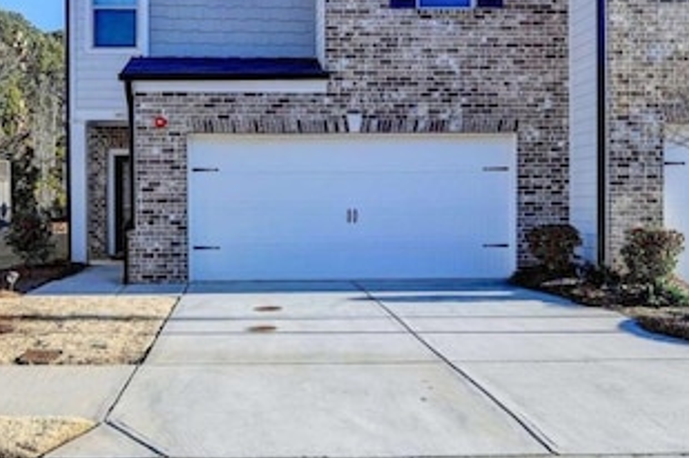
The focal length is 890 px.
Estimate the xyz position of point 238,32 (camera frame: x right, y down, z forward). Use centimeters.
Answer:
(-179, -333, 1468)

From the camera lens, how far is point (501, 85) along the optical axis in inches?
552

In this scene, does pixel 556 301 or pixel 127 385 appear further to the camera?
pixel 556 301

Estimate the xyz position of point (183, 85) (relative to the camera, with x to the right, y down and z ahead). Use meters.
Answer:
(-2.49, -2.21, 13.42)

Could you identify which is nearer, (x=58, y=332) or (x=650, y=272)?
(x=58, y=332)

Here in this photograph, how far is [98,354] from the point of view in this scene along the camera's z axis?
8.33m

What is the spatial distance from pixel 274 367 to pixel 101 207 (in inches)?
402

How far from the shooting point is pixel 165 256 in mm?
13684

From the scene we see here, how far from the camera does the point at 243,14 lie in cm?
1467

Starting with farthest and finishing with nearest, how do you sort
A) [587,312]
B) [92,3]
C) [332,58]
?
[92,3], [332,58], [587,312]

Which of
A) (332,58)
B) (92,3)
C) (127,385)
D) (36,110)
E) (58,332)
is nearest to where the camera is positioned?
(127,385)

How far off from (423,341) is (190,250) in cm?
550

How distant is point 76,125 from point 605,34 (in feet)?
31.9

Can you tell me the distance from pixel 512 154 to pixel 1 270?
9.07m

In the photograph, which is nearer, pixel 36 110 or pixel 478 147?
pixel 478 147

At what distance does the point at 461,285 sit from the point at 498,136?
96.5 inches

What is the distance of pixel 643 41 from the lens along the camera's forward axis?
42.6ft

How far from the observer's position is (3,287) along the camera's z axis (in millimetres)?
12768

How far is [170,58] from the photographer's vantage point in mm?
14293

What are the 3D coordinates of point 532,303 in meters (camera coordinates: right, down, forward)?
(2.45, 0.95, 12.10)

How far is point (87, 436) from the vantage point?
5.89m

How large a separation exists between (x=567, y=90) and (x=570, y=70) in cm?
32

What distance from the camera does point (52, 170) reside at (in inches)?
1228
